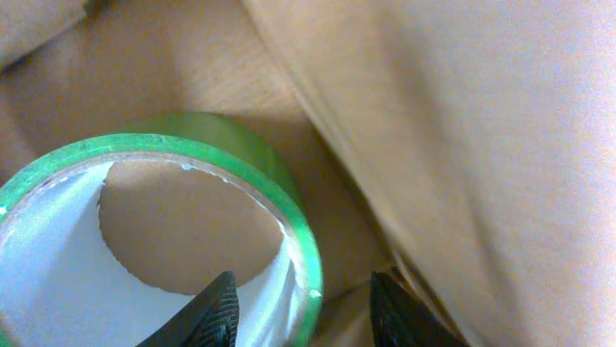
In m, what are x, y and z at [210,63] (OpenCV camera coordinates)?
(-0.036, -0.041, 0.116)

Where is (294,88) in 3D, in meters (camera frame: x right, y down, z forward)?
(-0.004, -0.033, 0.122)

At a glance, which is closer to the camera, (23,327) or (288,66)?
(23,327)

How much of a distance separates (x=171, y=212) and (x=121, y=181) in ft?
0.075

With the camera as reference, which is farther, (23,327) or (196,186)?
(196,186)

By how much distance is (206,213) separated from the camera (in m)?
0.134

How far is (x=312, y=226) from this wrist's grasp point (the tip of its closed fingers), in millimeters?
48

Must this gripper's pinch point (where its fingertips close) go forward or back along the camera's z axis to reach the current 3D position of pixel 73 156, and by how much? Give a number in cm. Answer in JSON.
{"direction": "back", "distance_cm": 2.4}

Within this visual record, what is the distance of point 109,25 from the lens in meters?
0.109

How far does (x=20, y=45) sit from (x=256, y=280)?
12.3 cm

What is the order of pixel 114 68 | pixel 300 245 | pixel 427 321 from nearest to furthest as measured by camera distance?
pixel 427 321, pixel 300 245, pixel 114 68

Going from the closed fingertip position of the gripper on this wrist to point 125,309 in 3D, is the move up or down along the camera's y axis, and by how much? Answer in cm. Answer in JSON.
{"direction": "down", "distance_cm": 1.9}

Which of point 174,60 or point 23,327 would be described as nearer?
point 23,327

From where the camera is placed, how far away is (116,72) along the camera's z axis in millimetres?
113

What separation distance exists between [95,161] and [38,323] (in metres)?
0.055

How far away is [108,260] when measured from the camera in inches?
5.06

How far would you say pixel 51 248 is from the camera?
96 millimetres

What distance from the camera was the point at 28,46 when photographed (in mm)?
106

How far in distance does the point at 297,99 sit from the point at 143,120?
59 millimetres

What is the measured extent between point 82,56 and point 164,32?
0.030m

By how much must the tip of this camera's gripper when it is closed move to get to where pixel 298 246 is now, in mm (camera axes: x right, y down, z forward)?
(-2, -15, -9)

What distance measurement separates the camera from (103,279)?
0.396ft

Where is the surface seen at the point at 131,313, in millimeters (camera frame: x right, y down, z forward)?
(-68, 55, 122)

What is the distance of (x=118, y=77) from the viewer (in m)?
0.114

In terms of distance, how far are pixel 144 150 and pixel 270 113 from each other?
60 millimetres

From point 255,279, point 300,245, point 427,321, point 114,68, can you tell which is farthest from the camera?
point 255,279

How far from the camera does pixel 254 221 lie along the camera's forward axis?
0.137 meters
